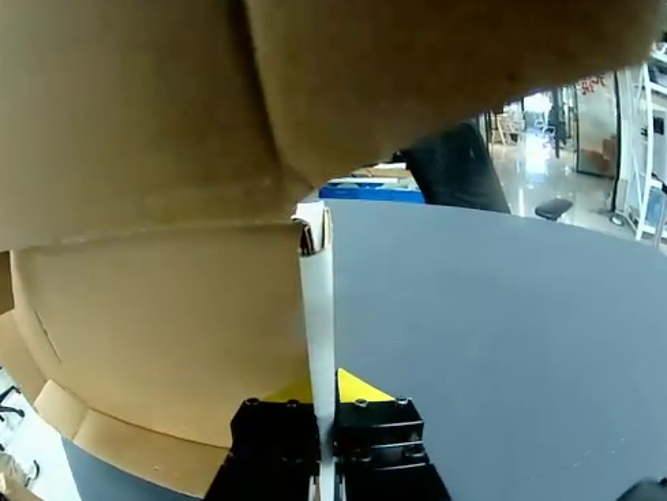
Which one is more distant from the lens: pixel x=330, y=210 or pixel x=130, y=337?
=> Pixel x=330, y=210 is the more distant one.
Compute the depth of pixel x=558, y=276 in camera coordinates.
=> Depth: 27.7 centimeters.
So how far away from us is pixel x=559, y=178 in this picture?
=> 295.1 centimeters, roughly.
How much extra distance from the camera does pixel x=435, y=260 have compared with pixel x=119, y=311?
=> My estimate is 25.6 centimeters.
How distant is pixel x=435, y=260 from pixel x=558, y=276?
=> Looks like 17.1 centimeters.
